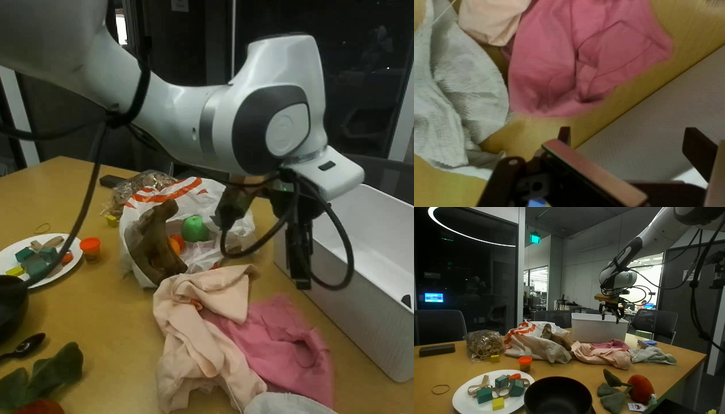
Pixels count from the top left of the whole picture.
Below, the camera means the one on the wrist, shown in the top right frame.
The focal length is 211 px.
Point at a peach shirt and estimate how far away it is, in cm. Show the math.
Position in the image: (492, 20)
Opposite edges: (458, 23), (518, 23)
Apparent span = 518 − 458 = 60 px
Real span ≈ 6.9 cm
Depth = focal length × real span ÷ apparent span = 211 × 6.9 ÷ 60 = 24.3 cm
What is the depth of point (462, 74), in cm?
26.0
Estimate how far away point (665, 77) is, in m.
0.315
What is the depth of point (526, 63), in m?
0.274
